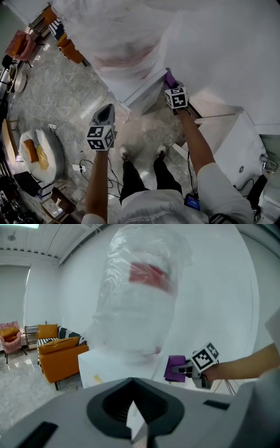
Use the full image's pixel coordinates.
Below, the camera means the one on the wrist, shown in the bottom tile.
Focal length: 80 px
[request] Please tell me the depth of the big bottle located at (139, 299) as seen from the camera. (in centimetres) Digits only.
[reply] 17.5
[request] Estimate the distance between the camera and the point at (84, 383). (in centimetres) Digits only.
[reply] 26.1
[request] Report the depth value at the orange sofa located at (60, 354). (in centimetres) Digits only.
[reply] 70.7
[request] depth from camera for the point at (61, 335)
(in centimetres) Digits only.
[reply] 140.9
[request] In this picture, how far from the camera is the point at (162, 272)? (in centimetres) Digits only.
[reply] 17.5
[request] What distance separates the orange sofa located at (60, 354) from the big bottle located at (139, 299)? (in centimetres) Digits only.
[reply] 115.5
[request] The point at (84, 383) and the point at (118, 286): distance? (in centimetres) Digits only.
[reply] 37.9
